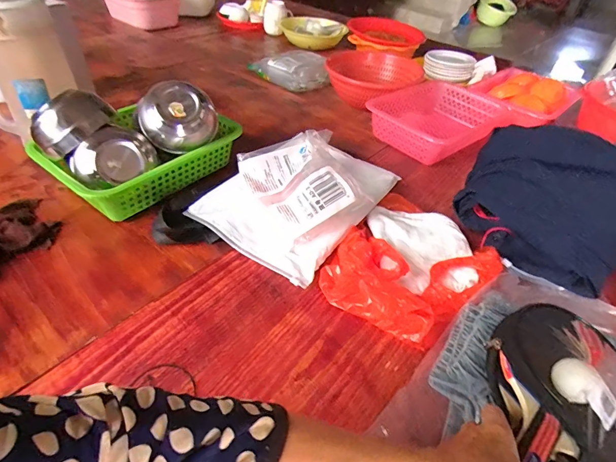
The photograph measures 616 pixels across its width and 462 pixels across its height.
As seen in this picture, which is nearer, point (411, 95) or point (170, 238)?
point (170, 238)

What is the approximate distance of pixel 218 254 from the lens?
1.814ft

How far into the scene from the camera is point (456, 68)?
114.8 cm

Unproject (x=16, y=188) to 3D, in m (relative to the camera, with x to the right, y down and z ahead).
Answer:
(-0.507, -0.075, 0.641)

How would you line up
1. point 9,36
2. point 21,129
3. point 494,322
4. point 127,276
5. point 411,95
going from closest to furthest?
1. point 494,322
2. point 127,276
3. point 9,36
4. point 21,129
5. point 411,95

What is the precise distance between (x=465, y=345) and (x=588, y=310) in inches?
9.28

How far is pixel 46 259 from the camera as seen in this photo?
1.731 ft

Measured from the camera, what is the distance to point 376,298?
1.536ft

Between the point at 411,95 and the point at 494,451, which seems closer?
the point at 494,451

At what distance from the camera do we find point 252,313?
19.01 inches

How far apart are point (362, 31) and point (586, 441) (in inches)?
52.62

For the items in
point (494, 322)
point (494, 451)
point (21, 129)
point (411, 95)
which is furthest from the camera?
point (411, 95)

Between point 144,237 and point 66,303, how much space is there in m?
0.142

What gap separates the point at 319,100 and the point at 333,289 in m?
0.692

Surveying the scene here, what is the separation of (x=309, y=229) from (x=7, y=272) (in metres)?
0.413

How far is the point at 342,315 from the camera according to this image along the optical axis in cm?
49.3

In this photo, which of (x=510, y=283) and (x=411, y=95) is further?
(x=411, y=95)

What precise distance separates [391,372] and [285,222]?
24.6 centimetres

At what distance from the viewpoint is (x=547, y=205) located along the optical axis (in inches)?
21.99

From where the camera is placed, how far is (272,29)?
4.916 ft

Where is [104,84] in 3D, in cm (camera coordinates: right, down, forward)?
(-55.5, -40.0, 100.2)

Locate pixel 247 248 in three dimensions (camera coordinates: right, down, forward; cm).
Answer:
(-9.0, 2.5, 54.5)

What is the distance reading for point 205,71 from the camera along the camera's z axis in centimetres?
117.2
